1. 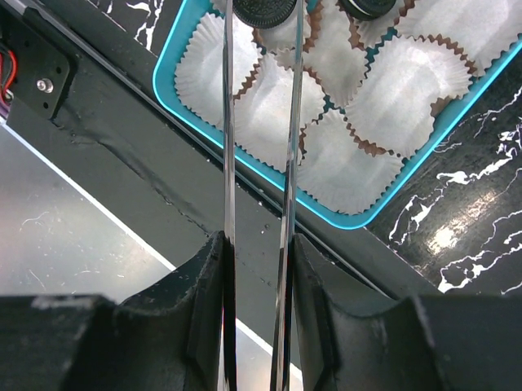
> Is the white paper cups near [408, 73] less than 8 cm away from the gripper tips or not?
No
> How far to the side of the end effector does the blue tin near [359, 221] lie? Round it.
Right: 7 cm
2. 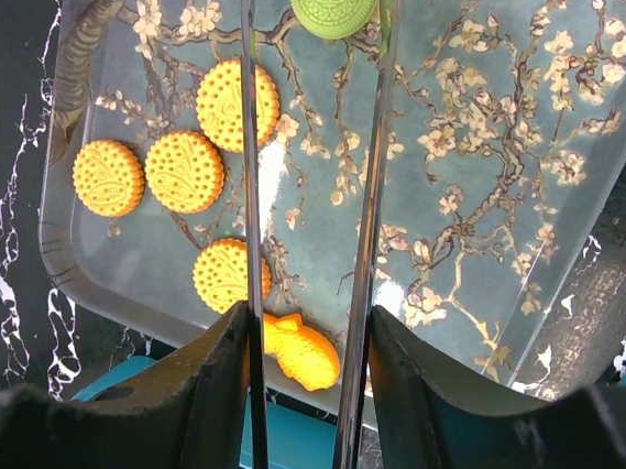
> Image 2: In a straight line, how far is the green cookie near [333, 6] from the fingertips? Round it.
16 cm
